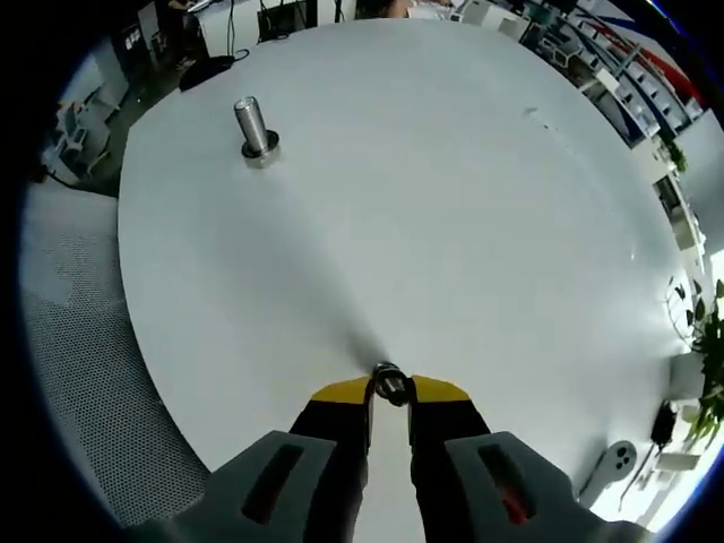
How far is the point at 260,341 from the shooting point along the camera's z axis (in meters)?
0.146

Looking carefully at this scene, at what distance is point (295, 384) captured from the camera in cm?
14.2

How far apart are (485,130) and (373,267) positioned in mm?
217

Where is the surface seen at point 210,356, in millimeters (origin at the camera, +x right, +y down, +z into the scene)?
(-126, 63, 137)

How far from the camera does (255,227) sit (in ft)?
0.545

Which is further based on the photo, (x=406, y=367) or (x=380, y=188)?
(x=380, y=188)

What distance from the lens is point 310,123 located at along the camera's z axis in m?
0.200

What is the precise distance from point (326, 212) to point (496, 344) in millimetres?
166

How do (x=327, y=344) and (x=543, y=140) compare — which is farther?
(x=543, y=140)

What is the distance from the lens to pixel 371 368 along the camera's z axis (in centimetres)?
15.1

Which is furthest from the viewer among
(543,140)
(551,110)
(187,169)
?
(551,110)

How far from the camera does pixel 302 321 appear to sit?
0.153m

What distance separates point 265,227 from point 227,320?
7.6 centimetres

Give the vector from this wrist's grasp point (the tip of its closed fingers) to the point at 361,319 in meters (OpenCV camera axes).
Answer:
(-0.024, -0.024, 0.031)

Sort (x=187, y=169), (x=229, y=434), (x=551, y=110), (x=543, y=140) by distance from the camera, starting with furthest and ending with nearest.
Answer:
(x=551, y=110)
(x=543, y=140)
(x=187, y=169)
(x=229, y=434)

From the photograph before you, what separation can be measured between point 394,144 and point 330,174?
6.9cm

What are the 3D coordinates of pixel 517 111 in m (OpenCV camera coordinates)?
(0.209, -0.244, 0.257)

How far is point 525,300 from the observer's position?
0.176 metres

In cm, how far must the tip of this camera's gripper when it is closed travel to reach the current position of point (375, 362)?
2.9

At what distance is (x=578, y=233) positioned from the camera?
208 mm

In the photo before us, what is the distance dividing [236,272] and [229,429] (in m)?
0.123

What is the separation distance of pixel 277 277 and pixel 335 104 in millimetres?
195

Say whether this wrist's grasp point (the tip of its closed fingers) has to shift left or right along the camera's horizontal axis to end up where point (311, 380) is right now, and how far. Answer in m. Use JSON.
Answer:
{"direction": "left", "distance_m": 0.057}

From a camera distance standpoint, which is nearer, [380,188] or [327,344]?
[327,344]

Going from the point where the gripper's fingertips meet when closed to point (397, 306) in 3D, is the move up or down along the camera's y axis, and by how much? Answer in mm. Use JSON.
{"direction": "up", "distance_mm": 32}

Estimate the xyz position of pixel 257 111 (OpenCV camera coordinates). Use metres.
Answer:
(-0.091, -0.120, 0.131)

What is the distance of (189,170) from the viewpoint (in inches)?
6.85
